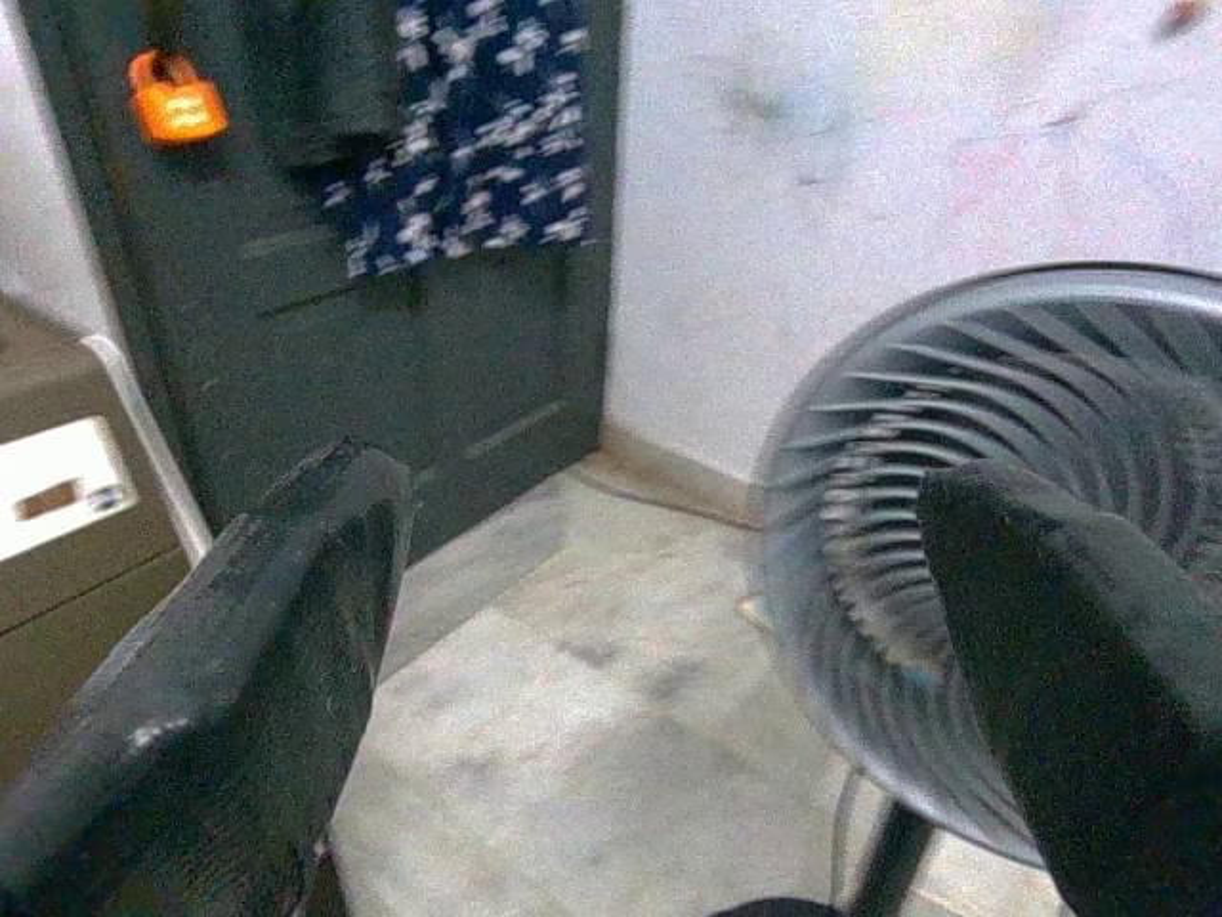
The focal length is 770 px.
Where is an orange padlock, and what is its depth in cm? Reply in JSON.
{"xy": [168, 96], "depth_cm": 73.2}
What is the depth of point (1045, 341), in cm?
29.6
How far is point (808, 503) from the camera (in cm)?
36.1
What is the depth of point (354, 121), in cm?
78.0
